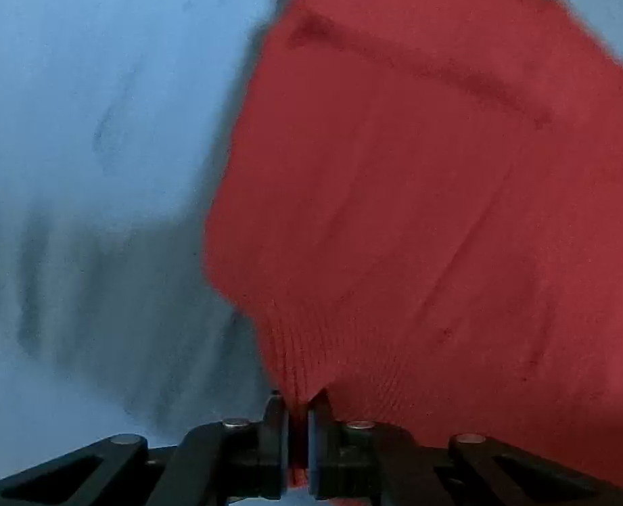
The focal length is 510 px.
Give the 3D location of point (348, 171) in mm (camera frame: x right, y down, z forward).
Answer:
(21, -47, 285)

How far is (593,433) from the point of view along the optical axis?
284 mm

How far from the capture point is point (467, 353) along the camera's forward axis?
271 mm

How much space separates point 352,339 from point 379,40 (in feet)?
0.690

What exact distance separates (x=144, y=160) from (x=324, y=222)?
102mm

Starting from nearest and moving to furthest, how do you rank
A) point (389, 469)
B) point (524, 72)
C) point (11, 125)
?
point (389, 469) → point (11, 125) → point (524, 72)

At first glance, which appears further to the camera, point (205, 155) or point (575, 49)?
point (575, 49)

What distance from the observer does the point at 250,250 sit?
0.253m

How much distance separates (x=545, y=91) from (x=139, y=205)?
12.98 inches

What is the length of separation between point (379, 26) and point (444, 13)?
0.241 feet

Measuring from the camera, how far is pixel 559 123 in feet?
1.195

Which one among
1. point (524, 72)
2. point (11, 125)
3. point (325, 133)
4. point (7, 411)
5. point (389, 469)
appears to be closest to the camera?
point (389, 469)

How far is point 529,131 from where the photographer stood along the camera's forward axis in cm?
34.8

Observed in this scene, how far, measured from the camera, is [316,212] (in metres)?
0.271

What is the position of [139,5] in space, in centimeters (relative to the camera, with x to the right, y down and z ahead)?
(-11.2, -16.5, 28.8)

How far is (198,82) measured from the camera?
28.0 centimetres

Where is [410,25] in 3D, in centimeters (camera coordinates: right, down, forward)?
(7.4, -17.3, 34.6)

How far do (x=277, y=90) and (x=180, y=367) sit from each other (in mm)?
170

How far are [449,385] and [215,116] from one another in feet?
0.654

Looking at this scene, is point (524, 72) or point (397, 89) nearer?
point (397, 89)

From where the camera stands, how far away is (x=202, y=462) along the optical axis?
8.5 cm

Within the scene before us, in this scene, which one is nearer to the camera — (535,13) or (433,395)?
(433,395)

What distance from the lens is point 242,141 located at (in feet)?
0.895
